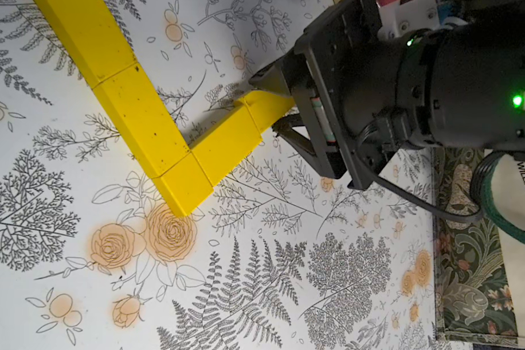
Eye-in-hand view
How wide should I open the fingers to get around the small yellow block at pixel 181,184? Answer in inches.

1.3 inches

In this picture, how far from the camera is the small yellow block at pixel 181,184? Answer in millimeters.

256 millimeters

